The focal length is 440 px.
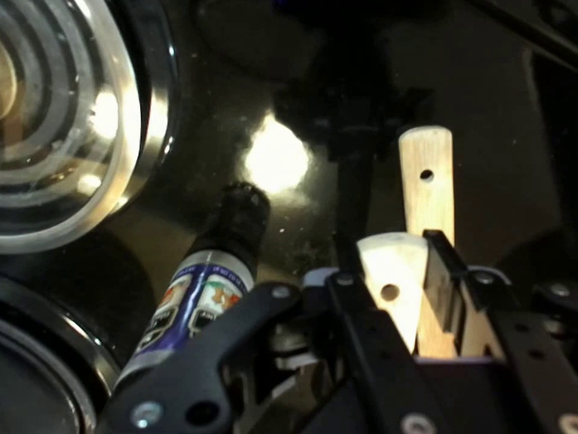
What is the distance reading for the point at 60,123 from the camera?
0.215 metres

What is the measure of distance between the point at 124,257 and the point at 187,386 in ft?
0.631

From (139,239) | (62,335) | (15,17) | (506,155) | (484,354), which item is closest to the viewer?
(484,354)

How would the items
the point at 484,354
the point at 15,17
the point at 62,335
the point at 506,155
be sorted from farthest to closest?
the point at 62,335, the point at 506,155, the point at 15,17, the point at 484,354

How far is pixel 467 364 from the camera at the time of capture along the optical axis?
9.4 centimetres

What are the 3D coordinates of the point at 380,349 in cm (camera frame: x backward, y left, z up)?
(-9.0, -1.9, -2.7)

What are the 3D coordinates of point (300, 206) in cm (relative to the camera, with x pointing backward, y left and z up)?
(-24.2, -0.6, 0.6)

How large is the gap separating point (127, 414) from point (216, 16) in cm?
17.4

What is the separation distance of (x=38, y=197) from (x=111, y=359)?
12.0 cm

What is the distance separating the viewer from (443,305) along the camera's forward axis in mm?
145

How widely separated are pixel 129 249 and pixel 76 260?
0.109ft

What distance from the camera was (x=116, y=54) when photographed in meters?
0.194

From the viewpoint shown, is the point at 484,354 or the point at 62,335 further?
the point at 62,335

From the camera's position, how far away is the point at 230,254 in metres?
0.248

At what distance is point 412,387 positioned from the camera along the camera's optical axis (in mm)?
76

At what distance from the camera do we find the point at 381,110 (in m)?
0.216

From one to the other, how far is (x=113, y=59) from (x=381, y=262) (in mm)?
142

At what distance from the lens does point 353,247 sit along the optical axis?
0.153 metres

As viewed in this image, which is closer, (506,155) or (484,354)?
(484,354)

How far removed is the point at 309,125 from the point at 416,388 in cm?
16.5

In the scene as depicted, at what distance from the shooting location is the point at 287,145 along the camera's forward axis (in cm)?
22.8

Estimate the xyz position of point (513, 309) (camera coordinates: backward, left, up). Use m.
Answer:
(-0.106, -0.055, -0.023)

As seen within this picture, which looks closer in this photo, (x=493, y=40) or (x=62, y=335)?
(x=493, y=40)
